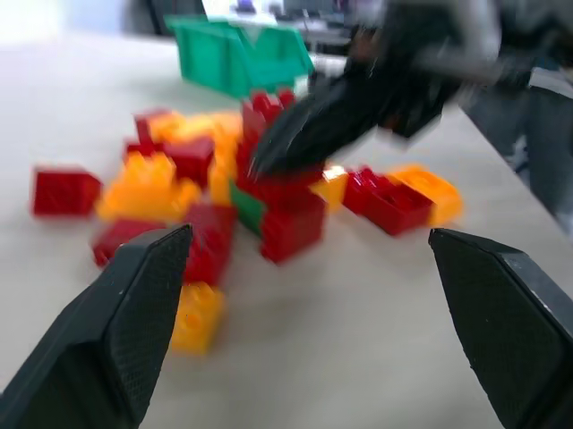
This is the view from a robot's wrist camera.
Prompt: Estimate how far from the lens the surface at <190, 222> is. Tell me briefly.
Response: The surface at <190, 222> has a depth from the camera of 18.3 cm.

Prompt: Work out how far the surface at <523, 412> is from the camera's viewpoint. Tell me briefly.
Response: The distance between the lens and the surface at <523, 412> is 6.5 cm.

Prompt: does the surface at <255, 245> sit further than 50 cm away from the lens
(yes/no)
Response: no

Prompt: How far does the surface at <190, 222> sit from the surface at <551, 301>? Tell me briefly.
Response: The distance of the surface at <551, 301> from the surface at <190, 222> is about 15.5 cm.

